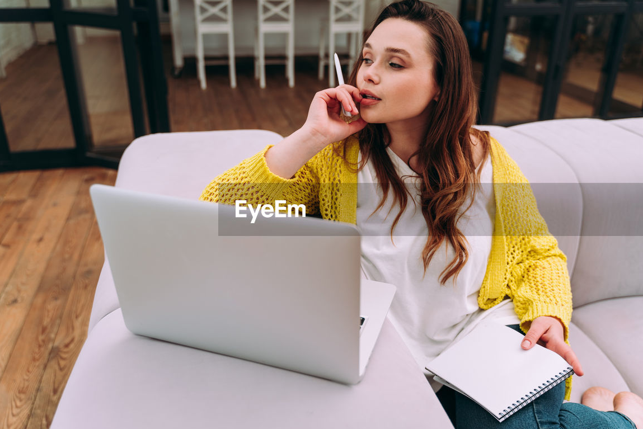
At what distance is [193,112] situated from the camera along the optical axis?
12.8 ft

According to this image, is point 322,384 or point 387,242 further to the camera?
point 387,242

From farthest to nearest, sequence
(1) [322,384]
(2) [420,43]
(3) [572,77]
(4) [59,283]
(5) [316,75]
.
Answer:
1. (5) [316,75]
2. (3) [572,77]
3. (4) [59,283]
4. (2) [420,43]
5. (1) [322,384]

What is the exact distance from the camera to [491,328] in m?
1.01

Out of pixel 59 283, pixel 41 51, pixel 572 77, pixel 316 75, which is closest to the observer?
pixel 59 283

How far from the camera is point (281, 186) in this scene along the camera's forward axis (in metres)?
1.08

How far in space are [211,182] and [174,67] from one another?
4.29 m

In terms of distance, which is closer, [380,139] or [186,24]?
[380,139]

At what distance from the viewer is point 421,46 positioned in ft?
3.35

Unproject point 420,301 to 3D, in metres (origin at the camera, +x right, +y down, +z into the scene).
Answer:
(0.21, 0.19, 1.12)

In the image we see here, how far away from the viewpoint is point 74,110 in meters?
2.89

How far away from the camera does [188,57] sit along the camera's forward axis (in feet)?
17.8

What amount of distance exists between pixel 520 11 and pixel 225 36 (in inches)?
120

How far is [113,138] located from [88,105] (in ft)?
0.73

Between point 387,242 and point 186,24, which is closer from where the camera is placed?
point 387,242

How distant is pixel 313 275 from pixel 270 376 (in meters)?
0.21

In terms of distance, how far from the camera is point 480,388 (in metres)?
0.89

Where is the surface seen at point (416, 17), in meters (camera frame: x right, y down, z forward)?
(0.19, -0.39, 1.03)

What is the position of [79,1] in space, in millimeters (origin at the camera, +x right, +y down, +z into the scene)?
(-1241, -1092, 2690)

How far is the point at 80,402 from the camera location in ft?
2.45

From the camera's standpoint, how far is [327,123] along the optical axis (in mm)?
1029

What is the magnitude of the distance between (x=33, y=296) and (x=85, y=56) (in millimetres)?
1476

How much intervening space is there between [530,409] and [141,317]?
66 cm
